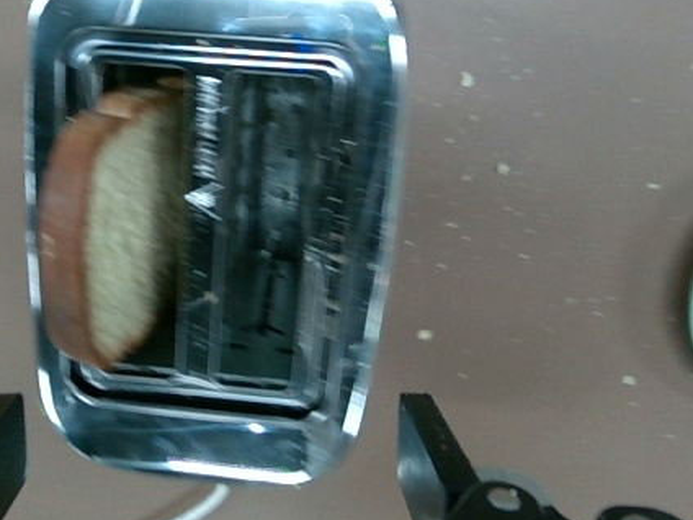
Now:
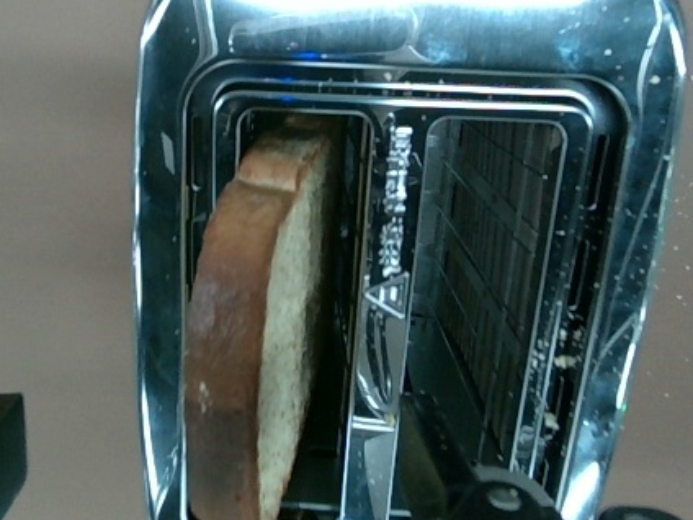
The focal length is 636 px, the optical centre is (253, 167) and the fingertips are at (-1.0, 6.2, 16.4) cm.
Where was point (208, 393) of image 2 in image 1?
[49, 241]
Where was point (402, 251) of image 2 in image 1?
[217, 169]
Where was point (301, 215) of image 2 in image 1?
[139, 138]
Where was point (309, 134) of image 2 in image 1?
[154, 86]
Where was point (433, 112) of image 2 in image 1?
[231, 67]
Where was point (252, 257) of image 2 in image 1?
[83, 152]
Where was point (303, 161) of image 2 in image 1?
[140, 99]
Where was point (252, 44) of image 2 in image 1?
[106, 16]
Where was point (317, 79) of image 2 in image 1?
[151, 42]
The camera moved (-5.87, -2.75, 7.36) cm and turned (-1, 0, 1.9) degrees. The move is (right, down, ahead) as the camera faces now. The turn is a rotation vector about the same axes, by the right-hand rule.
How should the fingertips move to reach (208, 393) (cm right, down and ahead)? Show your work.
In image 1: (49, 241)
Lens distortion: small
With the camera's turn undone = (49, 241) rotated by (1, 0, -1.9) degrees = (52, 236)
Parallax in y = 236 - 393 = -157 px
Pixels from centre = 236 - 167 = 69 px
Depth = (focal length · move down - pixels from centre · move ahead) / parallax = (636 · (-2.75) - 69 · 7.36) / (-157) = (-1749 - 507.84) / (-157) = -2256.84 / (-157) = 14.4 cm
Right of the camera = (x - centre x) · depth / focal length = (208 - 253) · 14.4 / 636 = -1.0 cm
Down from the camera = (y - centre y) · depth / focal length = (393 - 167) · 14.4 / 636 = 5.1 cm
From the fingertips = (right, down, depth) - fingertips = (-1.0, 5.1, 14.4) - (-1.0, 6.2, 16.4) = (0.0, -1.1, -2.0) cm
If I closed now, would that point be between the fingertips? maybe
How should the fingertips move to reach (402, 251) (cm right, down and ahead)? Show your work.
In image 1: (217, 169)
Lens distortion: small
With the camera's turn undone = (217, 169) rotated by (1, 0, -1.9) degrees = (217, 159)
Parallax in x = 217 - 402 = -185 px
Pixels from centre = 217 - 253 = -36 px
Depth = (focal length · move right - pixels from centre · move ahead) / parallax = (636 · (-5.87) - (-36) · 7.36) / (-185) = (-3733.32 - (-264.96)) / (-185) = -3468.36 / (-185) = 18.7 cm
Right of the camera = (x - centre x) · depth / focal length = (402 - 253) · 18.7 / 636 = 4.4 cm
Down from the camera = (y - centre y) · depth / focal length = (251 - 167) · 18.7 / 636 = 2.5 cm
From the fingertips = (right, down, depth) - fingertips = (4.4, 2.5, 18.7) - (-1.0, 6.2, 16.4) = (5.4, -3.7, 2.3) cm
If I closed now, would that point be between the fingertips? no
